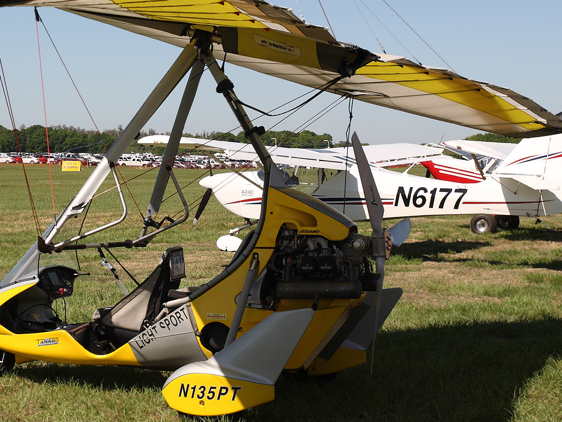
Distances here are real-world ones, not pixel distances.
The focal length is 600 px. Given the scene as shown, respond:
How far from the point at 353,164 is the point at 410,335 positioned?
8.52m

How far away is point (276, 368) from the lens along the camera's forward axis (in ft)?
14.5

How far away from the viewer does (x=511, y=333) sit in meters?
7.14

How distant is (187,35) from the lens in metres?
4.92

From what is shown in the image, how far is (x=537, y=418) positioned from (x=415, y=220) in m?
16.4

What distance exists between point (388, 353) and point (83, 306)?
3.76m

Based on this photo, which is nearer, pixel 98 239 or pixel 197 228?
pixel 98 239

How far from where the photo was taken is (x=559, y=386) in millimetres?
5433

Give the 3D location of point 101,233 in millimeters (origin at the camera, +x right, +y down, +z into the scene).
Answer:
(-4584, 586, 15146)

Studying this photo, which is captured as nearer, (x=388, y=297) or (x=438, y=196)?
(x=388, y=297)

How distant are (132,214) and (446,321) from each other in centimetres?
1502

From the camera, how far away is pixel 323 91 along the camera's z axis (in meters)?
5.00

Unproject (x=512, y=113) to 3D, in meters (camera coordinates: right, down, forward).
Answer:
(2.09, -0.89, 5.62)

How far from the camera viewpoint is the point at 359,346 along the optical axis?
5.34 meters

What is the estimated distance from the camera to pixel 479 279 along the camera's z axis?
35.4 feet

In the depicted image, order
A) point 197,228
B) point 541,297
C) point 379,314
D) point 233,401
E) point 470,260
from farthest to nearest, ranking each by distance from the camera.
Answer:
point 197,228 > point 470,260 > point 541,297 > point 379,314 > point 233,401

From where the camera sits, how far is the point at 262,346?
4.41 metres

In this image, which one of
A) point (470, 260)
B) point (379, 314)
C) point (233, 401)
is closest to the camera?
point (233, 401)

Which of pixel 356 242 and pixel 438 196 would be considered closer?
pixel 356 242

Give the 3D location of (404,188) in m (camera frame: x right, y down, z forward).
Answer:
(2.96, -0.56, 14.86)

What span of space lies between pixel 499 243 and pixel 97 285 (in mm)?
10860

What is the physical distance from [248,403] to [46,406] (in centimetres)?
173

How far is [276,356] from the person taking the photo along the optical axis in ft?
14.5
